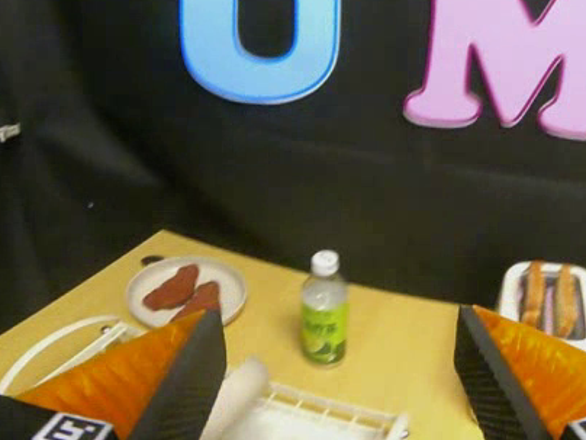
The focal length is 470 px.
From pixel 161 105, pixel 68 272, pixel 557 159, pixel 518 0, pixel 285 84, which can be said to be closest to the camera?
pixel 518 0

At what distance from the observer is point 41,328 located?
0.639m

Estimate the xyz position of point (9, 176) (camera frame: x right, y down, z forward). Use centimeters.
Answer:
(-63.6, -7.4, 92.8)

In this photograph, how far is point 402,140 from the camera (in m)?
0.703

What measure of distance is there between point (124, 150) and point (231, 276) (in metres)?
0.415

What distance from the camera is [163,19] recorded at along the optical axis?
0.752 m

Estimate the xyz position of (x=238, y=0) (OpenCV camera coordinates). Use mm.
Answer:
(-97, -396, 685)

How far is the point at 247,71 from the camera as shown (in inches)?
29.14

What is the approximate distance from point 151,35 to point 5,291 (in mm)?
747

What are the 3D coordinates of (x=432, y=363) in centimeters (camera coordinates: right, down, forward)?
(18.1, 23.3, 60.8)

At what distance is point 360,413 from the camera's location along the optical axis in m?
0.531

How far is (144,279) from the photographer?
0.759 metres

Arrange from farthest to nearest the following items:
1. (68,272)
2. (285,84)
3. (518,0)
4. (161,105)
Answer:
(68,272), (161,105), (285,84), (518,0)

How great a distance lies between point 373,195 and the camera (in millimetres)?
768

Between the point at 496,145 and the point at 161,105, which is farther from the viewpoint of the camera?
the point at 161,105

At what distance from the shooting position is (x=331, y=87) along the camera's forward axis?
70.2cm

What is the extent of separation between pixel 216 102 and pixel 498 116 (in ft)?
1.528

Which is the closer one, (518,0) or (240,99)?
(518,0)

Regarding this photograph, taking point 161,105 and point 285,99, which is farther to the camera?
point 161,105

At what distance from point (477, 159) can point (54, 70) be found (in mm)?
878

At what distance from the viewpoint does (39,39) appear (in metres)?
0.855

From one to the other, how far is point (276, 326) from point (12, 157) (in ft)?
2.335

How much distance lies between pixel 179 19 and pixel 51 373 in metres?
0.677
